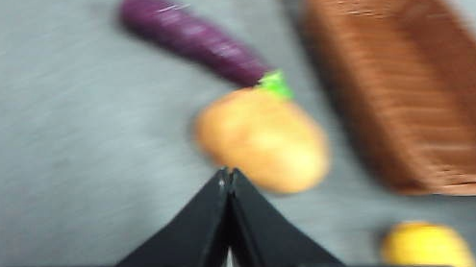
Question: Shifting the corn which way, left or right in the camera view, would widen the horizontal gap between it and the potato?
Answer: Right.

Question: An arrow in the image starts at the corn and ends at the eggplant. Ignoring vertical movement, which way does it point, right or left?
Answer: Left.

Question: Treating the picture as a map oriented with north at the top, which is further south: the eggplant or the potato?
Answer: The potato.

